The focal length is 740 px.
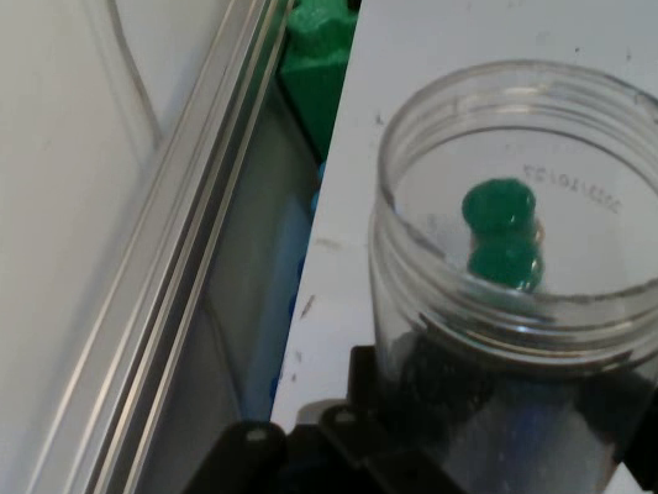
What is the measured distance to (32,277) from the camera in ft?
1.885

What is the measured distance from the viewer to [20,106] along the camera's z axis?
1.911ft

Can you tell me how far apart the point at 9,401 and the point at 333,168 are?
290 millimetres

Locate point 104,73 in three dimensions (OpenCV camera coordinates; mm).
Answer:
(-200, -155, 678)

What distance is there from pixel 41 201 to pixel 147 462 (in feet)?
0.717

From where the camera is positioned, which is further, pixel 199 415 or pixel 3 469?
pixel 199 415

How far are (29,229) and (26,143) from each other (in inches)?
2.61

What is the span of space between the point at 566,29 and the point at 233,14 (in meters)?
0.381

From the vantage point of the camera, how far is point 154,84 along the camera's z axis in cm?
74.1

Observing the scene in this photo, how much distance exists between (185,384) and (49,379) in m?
0.165

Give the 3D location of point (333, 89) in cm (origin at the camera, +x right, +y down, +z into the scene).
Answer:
(0.6, -18.4, 87.3)

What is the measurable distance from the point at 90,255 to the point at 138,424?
17.2 centimetres

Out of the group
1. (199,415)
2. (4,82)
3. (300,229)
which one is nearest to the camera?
(4,82)

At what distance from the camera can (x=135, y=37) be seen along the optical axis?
28.36 inches

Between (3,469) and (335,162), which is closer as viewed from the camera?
(3,469)

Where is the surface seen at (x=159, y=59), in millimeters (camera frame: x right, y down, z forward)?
(-168, -186, 754)

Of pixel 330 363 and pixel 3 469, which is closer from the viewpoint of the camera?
pixel 330 363

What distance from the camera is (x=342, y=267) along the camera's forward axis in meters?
0.514

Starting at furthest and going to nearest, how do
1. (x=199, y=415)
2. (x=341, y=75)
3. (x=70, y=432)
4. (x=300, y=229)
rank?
(x=300, y=229) → (x=341, y=75) → (x=199, y=415) → (x=70, y=432)

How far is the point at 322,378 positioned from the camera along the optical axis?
46.1cm

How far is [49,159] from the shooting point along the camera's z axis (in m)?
0.605

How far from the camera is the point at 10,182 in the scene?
56.6cm

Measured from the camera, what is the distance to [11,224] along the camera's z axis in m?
0.561
